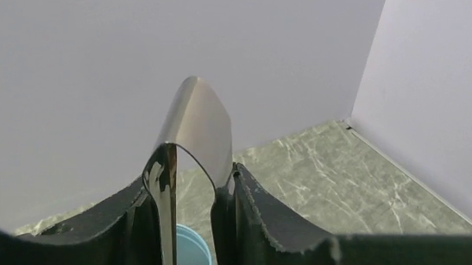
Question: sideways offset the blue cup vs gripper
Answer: 0.7 inches to the left

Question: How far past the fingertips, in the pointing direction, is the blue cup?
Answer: 2.2 inches

